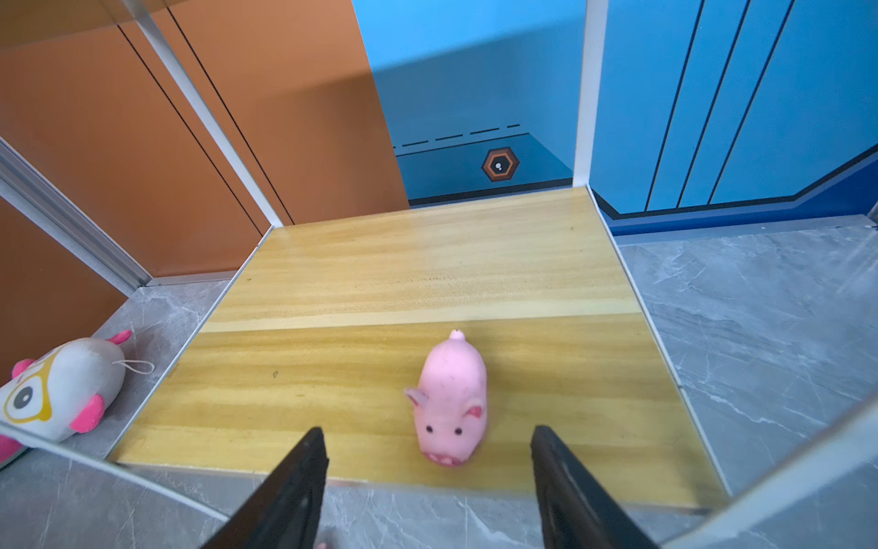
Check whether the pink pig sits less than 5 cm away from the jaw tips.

Yes.

